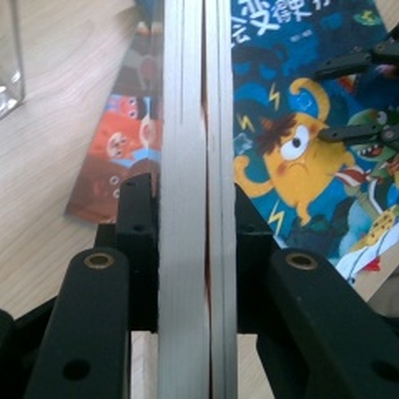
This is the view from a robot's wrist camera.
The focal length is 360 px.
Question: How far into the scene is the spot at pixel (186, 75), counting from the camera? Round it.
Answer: 8 cm, roughly.

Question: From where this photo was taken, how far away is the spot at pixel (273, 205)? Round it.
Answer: Somewhere near 30 cm.

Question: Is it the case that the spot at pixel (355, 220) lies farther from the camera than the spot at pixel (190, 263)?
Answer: Yes.

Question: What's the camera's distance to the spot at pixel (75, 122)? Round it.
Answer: 27 cm.

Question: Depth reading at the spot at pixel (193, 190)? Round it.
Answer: The depth is 8 cm.

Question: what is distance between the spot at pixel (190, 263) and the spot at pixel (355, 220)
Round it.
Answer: Roughly 29 cm.

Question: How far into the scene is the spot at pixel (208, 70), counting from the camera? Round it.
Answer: The spot at pixel (208, 70) sits about 8 cm away.

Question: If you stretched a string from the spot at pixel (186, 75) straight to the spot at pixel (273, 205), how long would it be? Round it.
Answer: About 23 cm apart.

